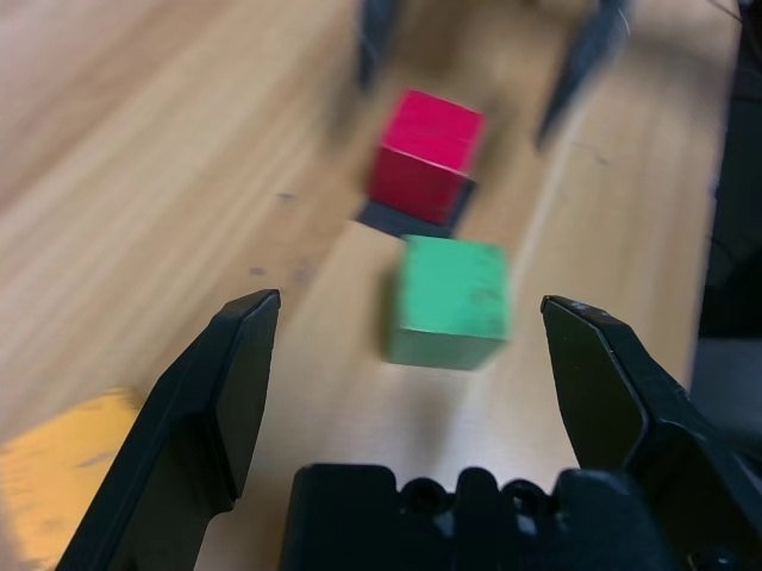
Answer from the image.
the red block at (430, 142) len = 5.3 centimetres.
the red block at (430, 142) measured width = 3.8 centimetres.
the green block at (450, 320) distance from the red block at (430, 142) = 8.2 centimetres.
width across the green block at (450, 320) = 4.1 centimetres.
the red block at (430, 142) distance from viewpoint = 20.1 centimetres.
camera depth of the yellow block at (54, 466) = 12.9 centimetres.
